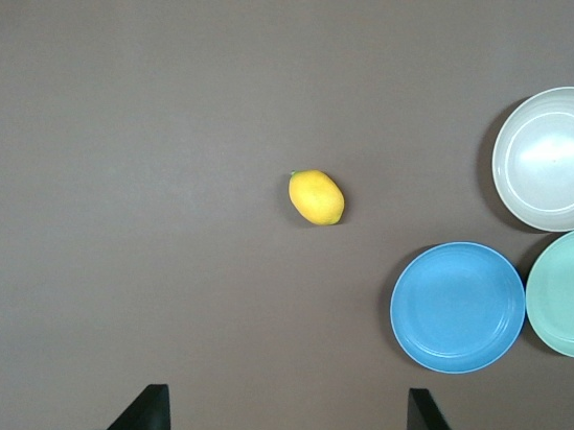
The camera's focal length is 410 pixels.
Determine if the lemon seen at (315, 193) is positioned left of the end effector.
no

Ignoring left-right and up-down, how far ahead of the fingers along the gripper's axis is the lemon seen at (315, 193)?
38.3 centimetres

